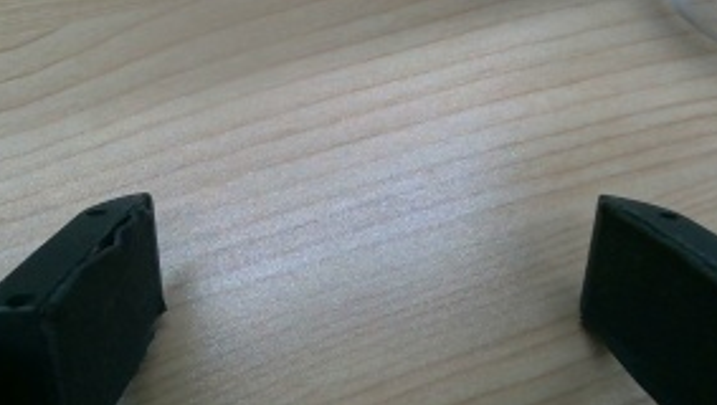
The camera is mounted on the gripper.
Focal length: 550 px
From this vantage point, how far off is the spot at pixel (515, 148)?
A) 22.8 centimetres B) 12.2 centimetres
B) 12.2 centimetres
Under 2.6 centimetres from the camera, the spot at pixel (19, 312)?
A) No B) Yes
A) No
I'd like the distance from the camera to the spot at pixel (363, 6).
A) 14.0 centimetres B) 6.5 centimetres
A) 14.0 centimetres
